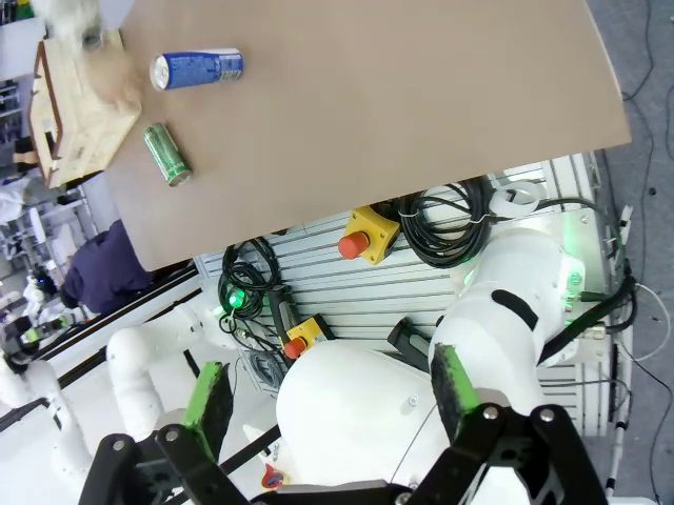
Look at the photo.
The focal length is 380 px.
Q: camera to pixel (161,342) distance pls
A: approx. 0.860 metres
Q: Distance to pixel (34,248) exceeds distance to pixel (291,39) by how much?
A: approx. 3.673 metres
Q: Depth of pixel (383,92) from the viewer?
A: approx. 0.407 metres
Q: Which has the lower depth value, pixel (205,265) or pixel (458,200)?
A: pixel (458,200)
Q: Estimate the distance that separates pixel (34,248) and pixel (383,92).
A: approx. 5.652 metres
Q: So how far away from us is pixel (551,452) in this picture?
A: approx. 0.082 metres
